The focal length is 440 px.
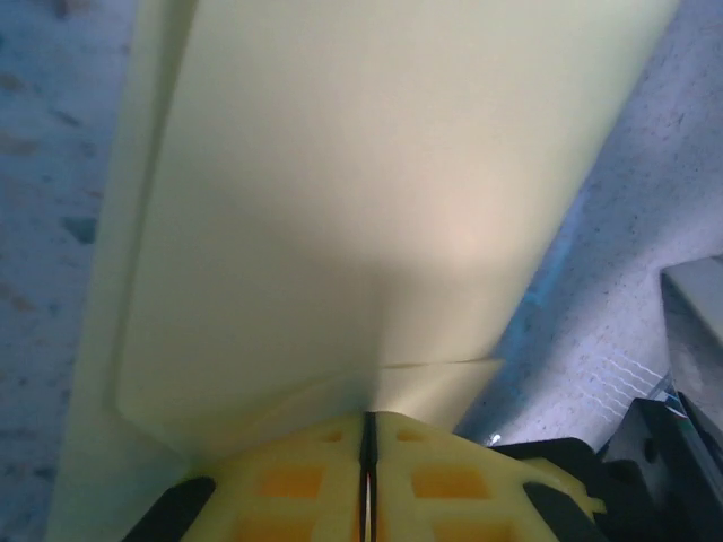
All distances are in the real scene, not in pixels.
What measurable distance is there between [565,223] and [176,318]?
10.4 cm

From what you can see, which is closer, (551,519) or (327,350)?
(551,519)

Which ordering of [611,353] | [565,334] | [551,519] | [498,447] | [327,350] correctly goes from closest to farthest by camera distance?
[551,519]
[327,350]
[498,447]
[565,334]
[611,353]

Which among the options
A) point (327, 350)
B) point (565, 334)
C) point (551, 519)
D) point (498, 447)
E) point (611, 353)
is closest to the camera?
point (551, 519)

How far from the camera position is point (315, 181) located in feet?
0.187

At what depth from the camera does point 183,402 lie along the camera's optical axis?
0.193ft

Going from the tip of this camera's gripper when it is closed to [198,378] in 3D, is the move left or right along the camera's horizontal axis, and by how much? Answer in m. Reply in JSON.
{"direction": "left", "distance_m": 0.023}

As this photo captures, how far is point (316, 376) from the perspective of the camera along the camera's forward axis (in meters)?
0.075

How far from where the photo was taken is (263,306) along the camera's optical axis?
61 millimetres

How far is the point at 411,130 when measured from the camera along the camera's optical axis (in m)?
0.064

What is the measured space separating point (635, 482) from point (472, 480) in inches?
3.05

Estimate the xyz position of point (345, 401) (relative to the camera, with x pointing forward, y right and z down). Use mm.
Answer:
(84, -3, 25)

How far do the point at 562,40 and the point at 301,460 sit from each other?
85mm

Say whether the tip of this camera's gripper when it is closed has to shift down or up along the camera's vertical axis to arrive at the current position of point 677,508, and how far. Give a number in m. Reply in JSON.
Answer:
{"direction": "down", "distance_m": 0.023}

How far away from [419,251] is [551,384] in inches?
5.43

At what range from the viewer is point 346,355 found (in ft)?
0.255

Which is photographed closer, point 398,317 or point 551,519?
point 551,519

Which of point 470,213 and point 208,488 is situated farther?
point 470,213

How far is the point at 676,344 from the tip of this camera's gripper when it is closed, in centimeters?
7.2

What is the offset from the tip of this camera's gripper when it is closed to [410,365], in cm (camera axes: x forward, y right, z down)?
(0.1, 0.9, -1.4)

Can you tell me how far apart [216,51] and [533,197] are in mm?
76

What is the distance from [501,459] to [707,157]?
0.198m

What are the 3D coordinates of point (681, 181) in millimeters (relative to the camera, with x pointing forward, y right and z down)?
(181, 134, -37)

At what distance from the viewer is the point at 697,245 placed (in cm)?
27.5

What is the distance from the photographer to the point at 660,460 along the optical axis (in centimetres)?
11.4

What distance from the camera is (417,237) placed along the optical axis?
7.6 centimetres

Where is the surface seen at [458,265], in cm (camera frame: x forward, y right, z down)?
(8.9, 1.9, -0.1)
